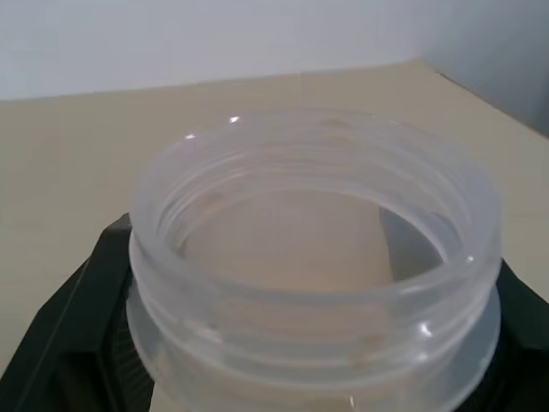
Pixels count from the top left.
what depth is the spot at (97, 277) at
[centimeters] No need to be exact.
approximately 7 centimeters
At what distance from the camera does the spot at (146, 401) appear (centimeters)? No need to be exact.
approximately 7 centimeters
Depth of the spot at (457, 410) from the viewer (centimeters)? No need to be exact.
approximately 7 centimeters
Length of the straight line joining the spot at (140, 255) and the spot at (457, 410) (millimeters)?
approximately 58 millimeters
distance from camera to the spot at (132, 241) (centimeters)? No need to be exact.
approximately 7 centimeters
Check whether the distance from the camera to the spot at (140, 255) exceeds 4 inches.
nope
